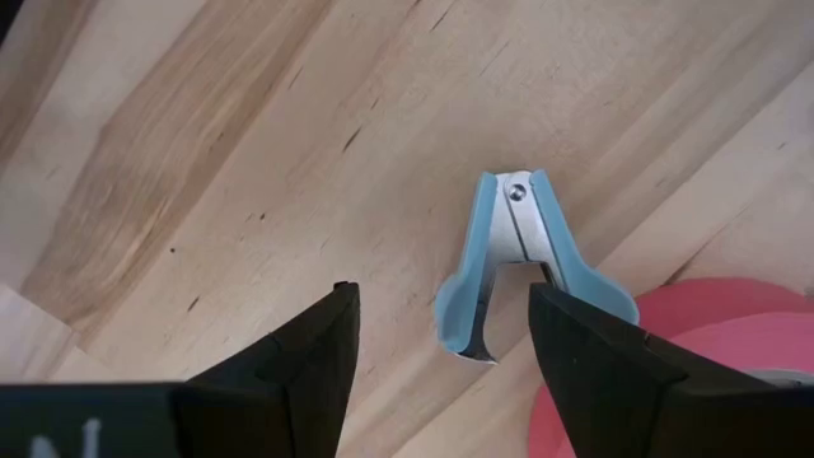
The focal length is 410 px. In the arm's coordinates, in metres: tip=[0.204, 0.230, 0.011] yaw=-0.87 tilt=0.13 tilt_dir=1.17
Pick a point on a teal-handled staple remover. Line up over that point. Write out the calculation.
Teal-handled staple remover: pixel (518, 233)
Spot straight below the gripper: (448, 305)
Error right in the image ≈ 0.018 m
Error up in the image ≈ 0.019 m
Image right, in the arm's axes = (cos(yaw), sin(yaw)) = (cos(-0.87), sin(-0.87)) = (0.645, -0.764)
Image up, in the arm's axes = (-sin(yaw), cos(yaw)) = (0.764, 0.645)
Move = error right × image right + error up × image up = 0.018 × (0.645, -0.764) + 0.019 × (0.764, 0.645) = (0.026, -0.001) m
Target = tip + move = (0.204, 0.230) + (0.026, -0.001) = (0.230, 0.229) m
Length of the move = √(0.026² + (-0.001)²) = 0.026 m
Lined up already (within 0.02 m)? 0.026 ≥ 0.02, so no
